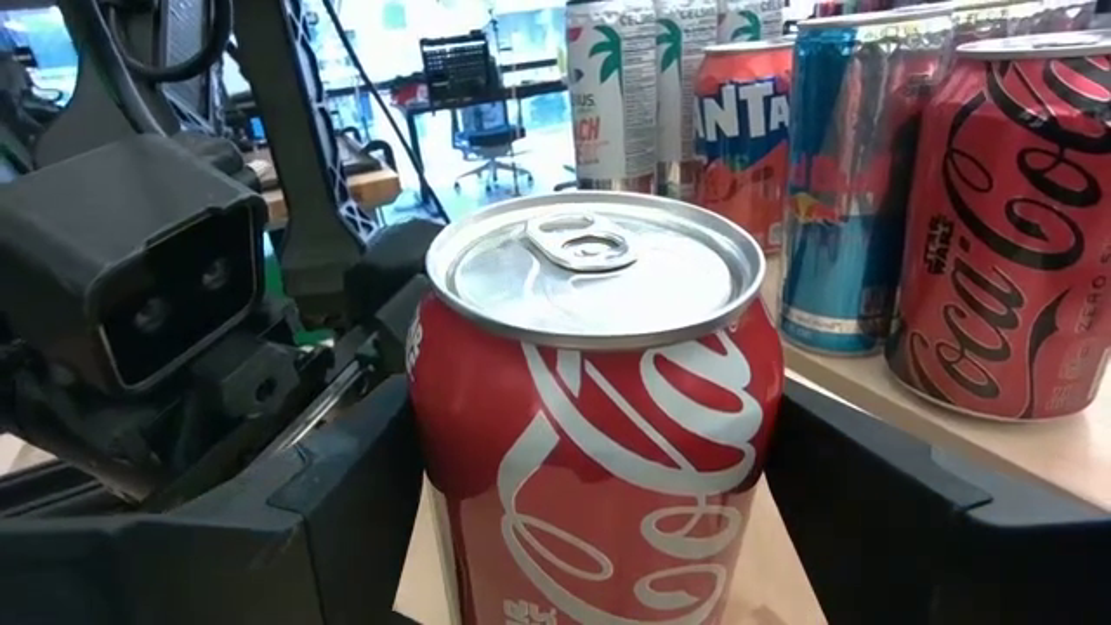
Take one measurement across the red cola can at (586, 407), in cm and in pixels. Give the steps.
Physical span ~ 5.7 cm
Edges: (416, 408), (777, 406)
Span in pixels = sqrt((777 - 416)**2 + (408 - 406)**2) = 361 px
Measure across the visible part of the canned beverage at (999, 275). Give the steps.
Physical span ~ 12.2 cm
Edges: (999, 40), (999, 417)
Span in pixels = 417 - 40 = 377 px
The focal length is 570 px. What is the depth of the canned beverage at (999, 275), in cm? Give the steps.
Distance from the camera = focal length * physical span / span in pixels = 570 * 12.2 / 377 = 18.4 cm
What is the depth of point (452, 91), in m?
3.74
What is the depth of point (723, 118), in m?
0.32
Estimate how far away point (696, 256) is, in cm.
9.7
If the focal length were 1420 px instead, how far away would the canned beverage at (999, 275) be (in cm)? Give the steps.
Distance from the camera = focal length * physical span / span in pixels = 1420 * 12.2 / 377 = 46.0 cm
